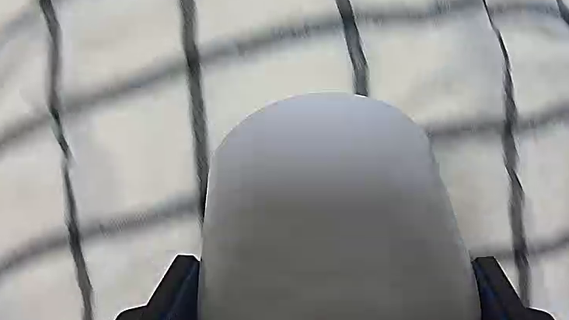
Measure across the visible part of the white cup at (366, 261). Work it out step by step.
Actual size ≈ 5.8 cm
Edge pixels: (202, 261), (469, 261)
Size in the image = 469 - 202 = 267 px
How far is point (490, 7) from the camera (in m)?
0.18
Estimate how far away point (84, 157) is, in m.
0.17
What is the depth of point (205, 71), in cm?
17.4
